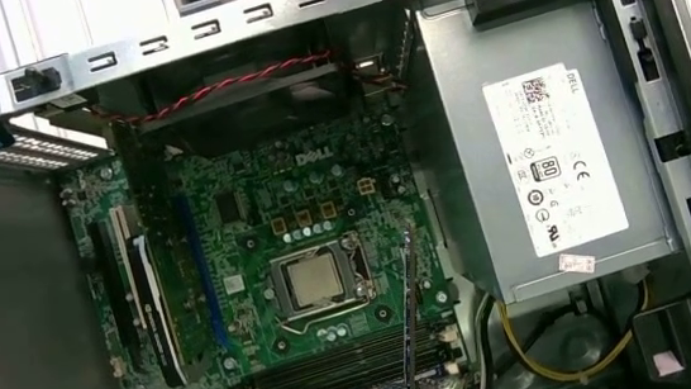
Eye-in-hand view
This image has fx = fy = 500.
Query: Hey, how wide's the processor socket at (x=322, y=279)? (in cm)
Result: about 6.8 centimeters
